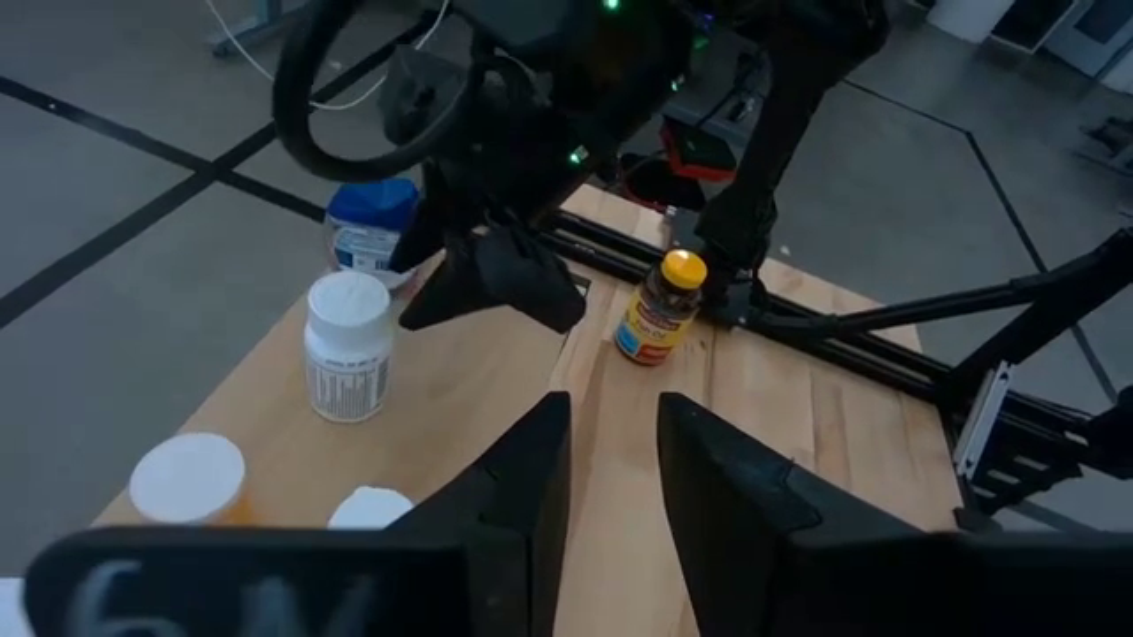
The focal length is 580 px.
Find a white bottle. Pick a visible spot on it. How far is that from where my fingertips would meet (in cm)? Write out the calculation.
Where the fingertips would meet: pixel (623, 424), depth ≈ 11.0 cm
White bottle: pixel (347, 335), depth ≈ 32.2 cm
Forward = object depth − fingertip depth = 32.2 − 11.0 = 21.2 cm
Right of the fingertips ≈ -13.5 cm
Down from the fingertips ≈ -1.3 cm
Straight-line distance = √(forward² + right² + down²) = √(21.2² + (-13.5)² + (-1.3)²) = 25.2 cm
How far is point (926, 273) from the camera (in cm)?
279.7
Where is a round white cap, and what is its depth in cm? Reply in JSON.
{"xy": [372, 506], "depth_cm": 25.6}
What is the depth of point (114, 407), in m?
1.270
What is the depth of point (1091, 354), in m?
2.695
